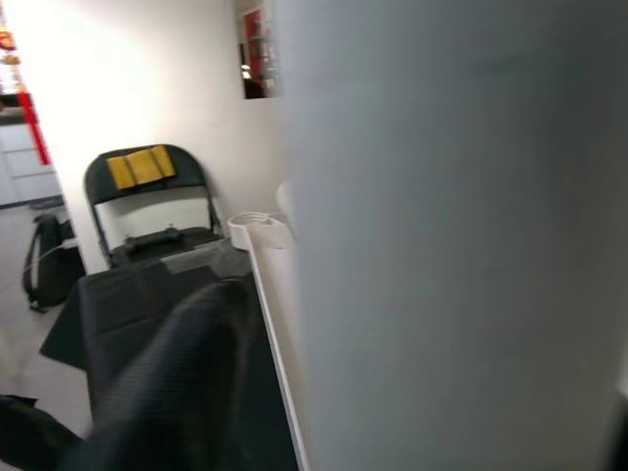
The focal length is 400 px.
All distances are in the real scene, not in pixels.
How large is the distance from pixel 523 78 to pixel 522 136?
0.012 meters

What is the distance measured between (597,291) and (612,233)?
0.012m

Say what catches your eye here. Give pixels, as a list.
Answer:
- black folding chair [147, 196]

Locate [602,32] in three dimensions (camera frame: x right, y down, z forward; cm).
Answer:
(5.6, -3.9, 7.7)

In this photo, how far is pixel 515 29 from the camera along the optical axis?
81 mm

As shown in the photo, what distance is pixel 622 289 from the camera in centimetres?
7.0

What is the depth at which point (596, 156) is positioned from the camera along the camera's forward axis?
8.3 centimetres

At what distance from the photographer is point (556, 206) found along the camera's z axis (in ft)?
0.245

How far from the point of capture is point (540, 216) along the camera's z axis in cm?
7.5

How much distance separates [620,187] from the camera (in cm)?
8.9

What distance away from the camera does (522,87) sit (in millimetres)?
82

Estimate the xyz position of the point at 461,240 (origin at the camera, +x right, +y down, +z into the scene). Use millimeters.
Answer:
(29, 2, 79)

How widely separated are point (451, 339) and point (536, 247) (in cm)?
2.5

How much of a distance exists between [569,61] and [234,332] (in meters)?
0.085

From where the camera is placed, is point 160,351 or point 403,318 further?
point 403,318

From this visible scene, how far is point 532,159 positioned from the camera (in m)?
0.084
